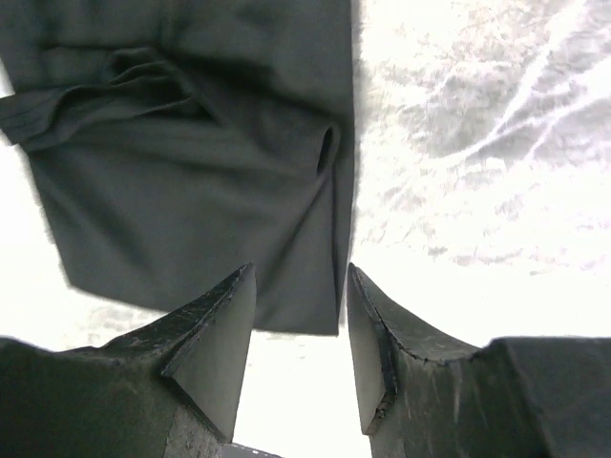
The side offset from the fingertips to the black cloth located at (183, 129) works out to 2.3 inches left.
Along where the gripper points, the separation between its tips and the black cloth located at (183, 129) is 2.9 inches.
